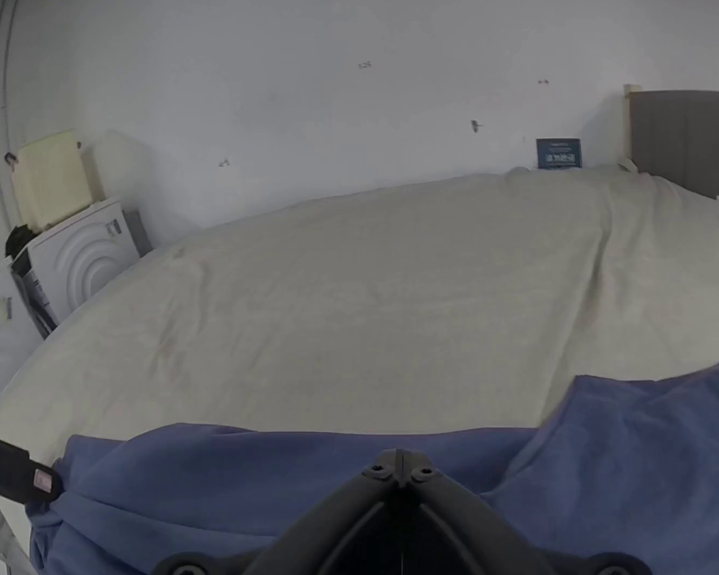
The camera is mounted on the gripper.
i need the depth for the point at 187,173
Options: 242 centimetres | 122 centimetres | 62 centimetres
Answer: 122 centimetres
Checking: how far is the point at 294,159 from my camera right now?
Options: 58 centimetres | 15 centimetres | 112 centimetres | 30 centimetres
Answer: 112 centimetres
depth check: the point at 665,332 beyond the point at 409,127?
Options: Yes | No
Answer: No
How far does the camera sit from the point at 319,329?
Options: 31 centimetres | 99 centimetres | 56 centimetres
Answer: 31 centimetres
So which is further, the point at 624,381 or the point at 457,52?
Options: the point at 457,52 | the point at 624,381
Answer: the point at 457,52
